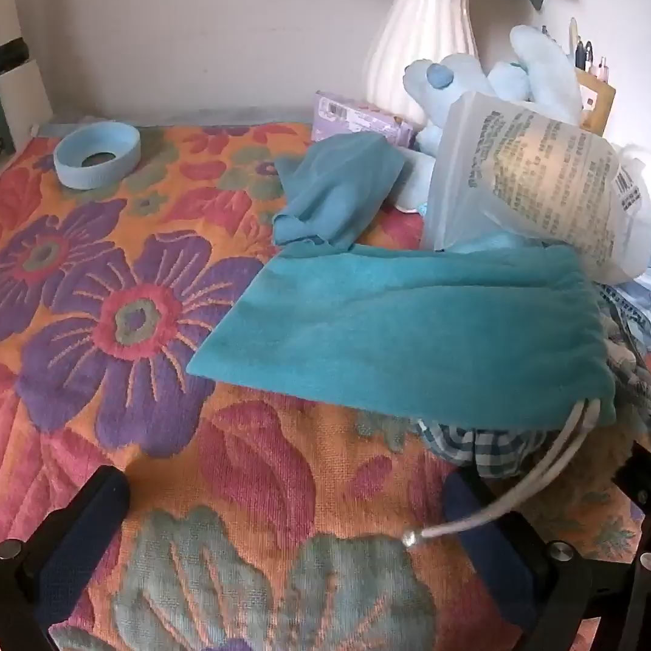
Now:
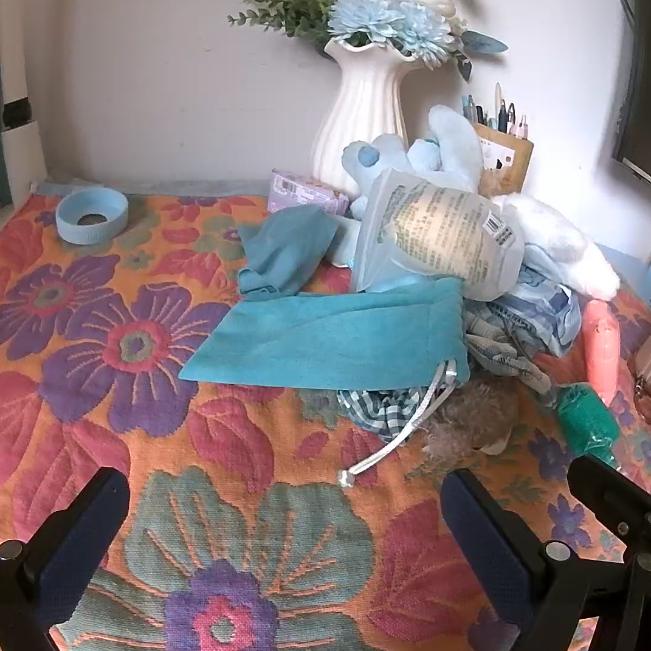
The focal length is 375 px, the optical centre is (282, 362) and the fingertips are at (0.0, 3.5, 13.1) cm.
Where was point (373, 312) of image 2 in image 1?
[470, 293]
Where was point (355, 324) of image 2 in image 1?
[445, 311]
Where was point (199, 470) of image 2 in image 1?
[211, 512]
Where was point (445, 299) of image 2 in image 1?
[573, 285]
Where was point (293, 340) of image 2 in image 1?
[351, 328]
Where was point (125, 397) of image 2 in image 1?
[118, 396]
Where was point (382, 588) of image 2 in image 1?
out of view
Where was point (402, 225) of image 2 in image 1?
[506, 166]
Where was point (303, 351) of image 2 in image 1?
[367, 352]
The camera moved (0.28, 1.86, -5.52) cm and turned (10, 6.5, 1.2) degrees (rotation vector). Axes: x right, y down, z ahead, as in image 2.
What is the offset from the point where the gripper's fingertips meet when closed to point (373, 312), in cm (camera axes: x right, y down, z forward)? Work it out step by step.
In image 1: (470, 293)
Lens distortion: too large to triangulate
Estimated depth ≈ 16.1 cm
Right of the camera = (x − centre x) × depth ÷ focal length = (373 − 282) × 16.1 ÷ 375 = 3.9 cm
Down from the camera = (y − centre y) × depth ÷ focal length = (312 − 362) × 16.1 ÷ 375 = -2.1 cm
From the fingertips = (right, down, depth) − fingertips = (3.9, -2.1, 16.1) − (0.0, 3.5, 13.1) = (3.9, -5.6, 3.0) cm
Would the fingertips close on that exact spot? no
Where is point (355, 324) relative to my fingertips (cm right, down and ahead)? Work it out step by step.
In image 1: (445, 311)
Lens distortion: small
Corrected for the turn = (445, 311) rotated by (-10, -6.5, -1.2) degrees = (395, 375)
Disparity in y = 375 − 324 = 51 px
Pixels from centre = 375 − 362 = 13 px
Depth = (focal length × move down − pixels from centre × move ahead) ÷ disparity = (375 × 1.86 − 13 × (-5.52)) ÷ 51 = (697.5 − (-71.76)) ÷ 51 = 769.26 ÷ 51 = 15.1 cm
Right of the camera = (x − centre x) × depth ÷ focal length = (355 − 282) × 15.1 ÷ 375 = 2.9 cm
Down from the camera = (y − centre y) × depth ÷ focal length = (324 − 362) × 15.1 ÷ 375 = -1.5 cm
From the fingertips = (right, down, depth) − fingertips = (2.9, -1.5, 15.1) − (0.0, 3.5, 13.1) = (2.9, -5.0, 2.0) cm
Would the fingertips close on that exact spot? no
